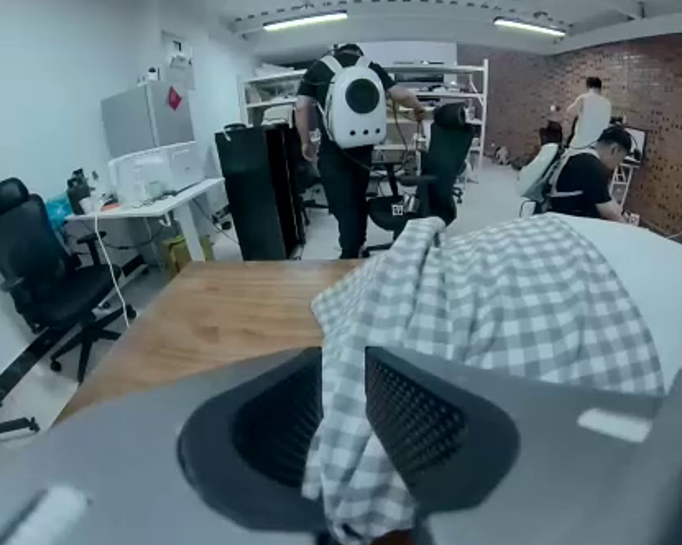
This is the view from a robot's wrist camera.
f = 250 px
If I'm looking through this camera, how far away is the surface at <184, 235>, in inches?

48.0 in

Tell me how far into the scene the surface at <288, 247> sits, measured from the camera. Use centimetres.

176.6 cm

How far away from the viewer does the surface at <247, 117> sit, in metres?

3.035 m

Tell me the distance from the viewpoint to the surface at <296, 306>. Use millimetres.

417 mm

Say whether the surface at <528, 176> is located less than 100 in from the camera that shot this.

yes

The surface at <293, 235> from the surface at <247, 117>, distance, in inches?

97.1 in

